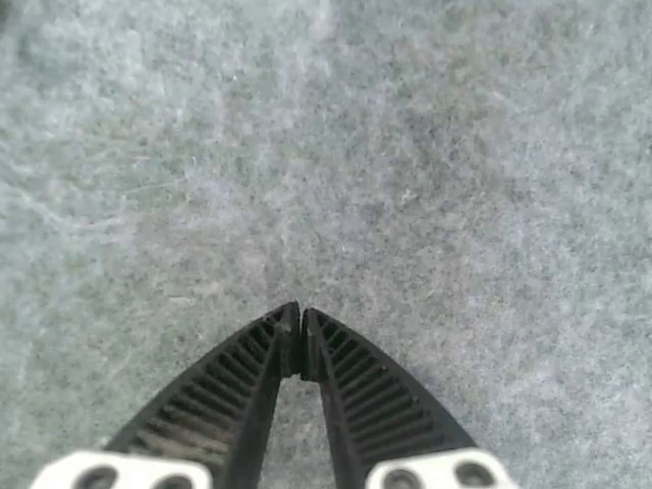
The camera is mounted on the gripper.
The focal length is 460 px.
Where along the depth axis is the spot at (143, 163), counting from the camera? Measure in inches. Roughly is fine. Format: JSON
Answer:
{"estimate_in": 5}
I want to know how far the spot at (33, 380) is from the camera. Measure in inches. Roughly is fine. Format: JSON
Answer:
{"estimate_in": 5}
Distance from the spot at (100, 264) to the spot at (108, 355)? Measure in inches. Roughly is fine. Format: JSON
Answer:
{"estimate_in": 1}
Find the distance between the spot at (100, 264) and the camera. Measure in inches. Roughly is fine. Format: JSON
Answer:
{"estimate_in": 5}
which is deeper the spot at (222, 475) or the spot at (573, 328)
Format: JSON
Answer:
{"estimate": "spot at (573, 328)"}
